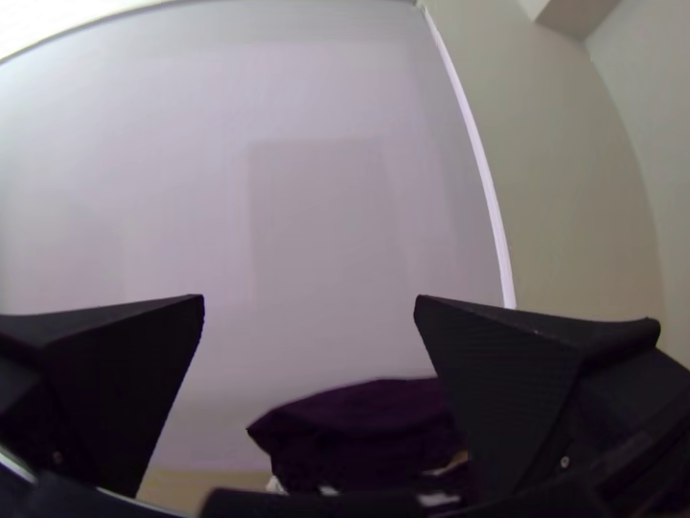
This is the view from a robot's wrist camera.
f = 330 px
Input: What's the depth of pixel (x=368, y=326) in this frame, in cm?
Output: That's 68.9 cm.
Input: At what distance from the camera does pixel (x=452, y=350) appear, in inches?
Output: That's 3.4 in.
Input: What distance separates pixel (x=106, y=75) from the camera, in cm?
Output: About 65.4 cm.
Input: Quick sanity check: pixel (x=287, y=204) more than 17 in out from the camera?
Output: Yes
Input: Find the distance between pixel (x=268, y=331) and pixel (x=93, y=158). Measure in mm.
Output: About 622 mm.
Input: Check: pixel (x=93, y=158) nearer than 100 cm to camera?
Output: Yes
